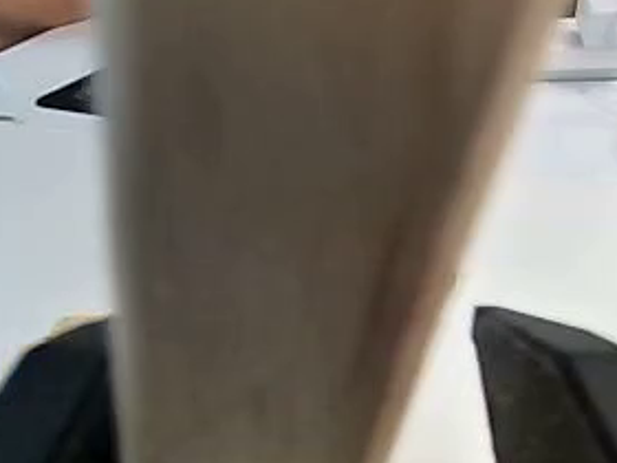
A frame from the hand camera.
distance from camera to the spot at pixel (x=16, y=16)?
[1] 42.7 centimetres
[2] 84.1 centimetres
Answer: 2
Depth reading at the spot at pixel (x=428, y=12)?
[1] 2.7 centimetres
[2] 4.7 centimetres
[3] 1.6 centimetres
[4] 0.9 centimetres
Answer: 2
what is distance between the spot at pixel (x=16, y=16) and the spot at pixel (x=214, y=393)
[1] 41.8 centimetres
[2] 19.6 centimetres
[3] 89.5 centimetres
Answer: 3
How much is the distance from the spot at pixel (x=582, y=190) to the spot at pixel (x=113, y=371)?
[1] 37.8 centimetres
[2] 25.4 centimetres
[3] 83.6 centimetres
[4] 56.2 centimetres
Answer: 1
